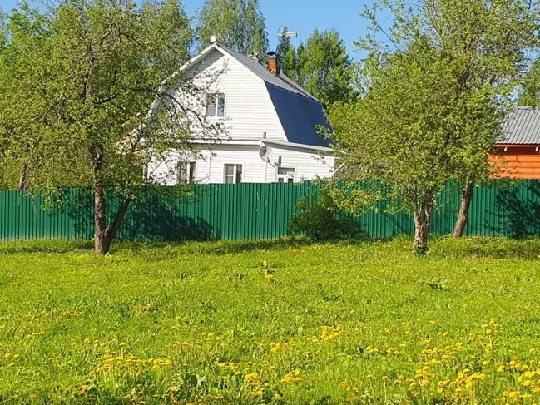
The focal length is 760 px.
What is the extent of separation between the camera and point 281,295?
10.5 m

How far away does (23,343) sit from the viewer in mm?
7359

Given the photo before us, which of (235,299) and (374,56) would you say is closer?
(235,299)

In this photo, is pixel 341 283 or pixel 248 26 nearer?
pixel 341 283

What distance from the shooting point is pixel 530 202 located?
20997mm

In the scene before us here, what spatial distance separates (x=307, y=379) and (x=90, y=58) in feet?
43.1

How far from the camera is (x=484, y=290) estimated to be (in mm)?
10690

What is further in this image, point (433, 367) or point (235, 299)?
point (235, 299)

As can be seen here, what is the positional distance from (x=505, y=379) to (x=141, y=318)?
4593mm

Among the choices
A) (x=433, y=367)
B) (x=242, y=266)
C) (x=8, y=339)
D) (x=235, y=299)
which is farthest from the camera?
(x=242, y=266)

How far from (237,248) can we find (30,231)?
28.9 feet

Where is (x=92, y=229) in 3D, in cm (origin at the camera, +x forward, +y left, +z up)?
(2440, 561, -85)

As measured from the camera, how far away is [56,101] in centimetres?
1738

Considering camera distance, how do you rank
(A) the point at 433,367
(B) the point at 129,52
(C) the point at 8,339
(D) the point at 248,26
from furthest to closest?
(D) the point at 248,26 > (B) the point at 129,52 > (C) the point at 8,339 > (A) the point at 433,367

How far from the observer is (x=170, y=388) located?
17.8ft

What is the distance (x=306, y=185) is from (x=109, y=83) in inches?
281

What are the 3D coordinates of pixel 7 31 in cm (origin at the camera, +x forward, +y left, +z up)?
(4318, 1450, 944)

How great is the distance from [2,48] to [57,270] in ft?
91.2

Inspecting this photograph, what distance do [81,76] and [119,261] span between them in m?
4.27

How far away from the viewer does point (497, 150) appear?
2792 centimetres

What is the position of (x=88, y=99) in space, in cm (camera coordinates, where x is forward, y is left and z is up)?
(1732, 404, 230)

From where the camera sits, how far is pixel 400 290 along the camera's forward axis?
10.8m

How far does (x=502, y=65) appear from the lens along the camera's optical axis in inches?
653
